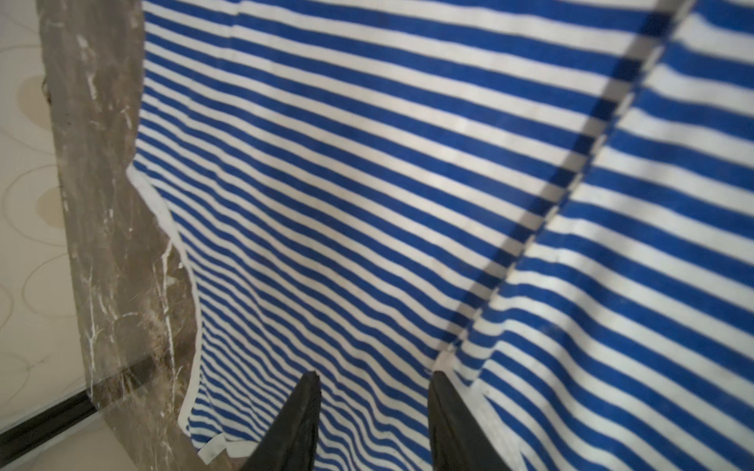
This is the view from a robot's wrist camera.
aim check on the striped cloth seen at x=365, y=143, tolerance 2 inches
No.
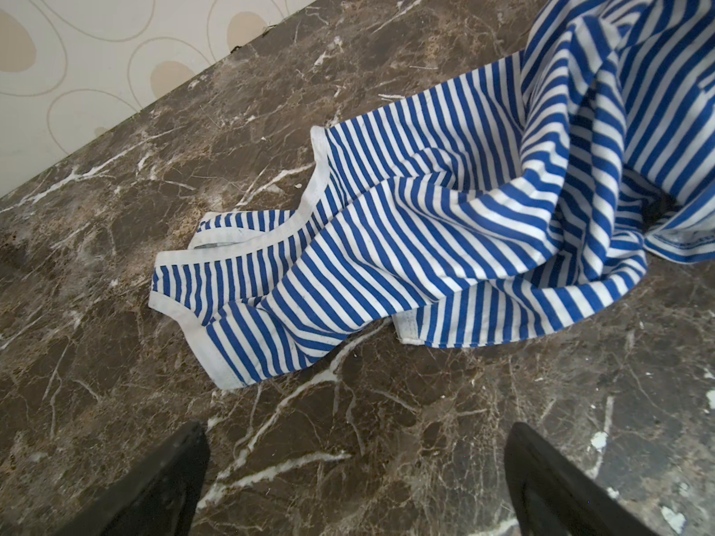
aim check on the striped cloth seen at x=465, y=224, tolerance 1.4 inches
No.
